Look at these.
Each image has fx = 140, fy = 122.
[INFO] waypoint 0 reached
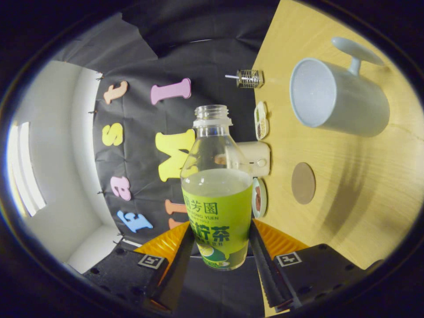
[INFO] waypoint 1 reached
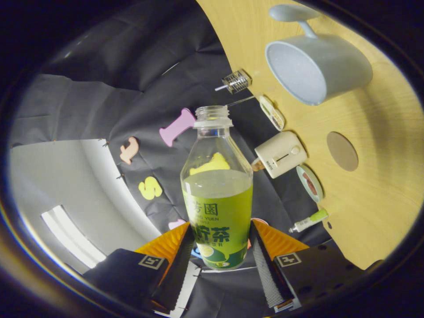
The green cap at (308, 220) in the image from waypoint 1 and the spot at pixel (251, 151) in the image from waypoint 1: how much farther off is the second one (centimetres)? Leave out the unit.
29.0
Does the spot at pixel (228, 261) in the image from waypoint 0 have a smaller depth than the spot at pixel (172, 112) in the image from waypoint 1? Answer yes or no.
yes
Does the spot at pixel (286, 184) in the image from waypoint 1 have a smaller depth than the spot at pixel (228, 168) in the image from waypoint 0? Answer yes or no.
no
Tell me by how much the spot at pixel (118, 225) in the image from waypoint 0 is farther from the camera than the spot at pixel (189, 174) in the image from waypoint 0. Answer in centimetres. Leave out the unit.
88.8
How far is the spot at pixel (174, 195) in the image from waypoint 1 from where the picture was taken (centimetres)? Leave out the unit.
93.5
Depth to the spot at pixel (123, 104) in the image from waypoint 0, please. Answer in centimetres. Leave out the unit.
79.9
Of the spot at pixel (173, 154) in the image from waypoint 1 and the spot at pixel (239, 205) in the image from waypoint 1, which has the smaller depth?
spot at pixel (239, 205) in the image from waypoint 1
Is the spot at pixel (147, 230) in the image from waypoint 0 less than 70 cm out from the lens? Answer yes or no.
no
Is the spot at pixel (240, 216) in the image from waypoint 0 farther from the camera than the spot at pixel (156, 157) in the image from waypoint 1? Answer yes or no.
no
